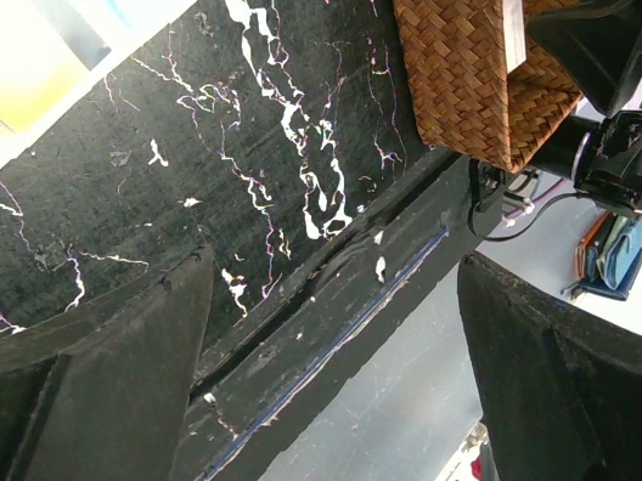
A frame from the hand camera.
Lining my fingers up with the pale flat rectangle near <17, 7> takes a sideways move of 11.1 centimeters to the left.
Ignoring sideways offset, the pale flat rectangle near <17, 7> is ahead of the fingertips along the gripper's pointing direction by 8.5 centimeters.
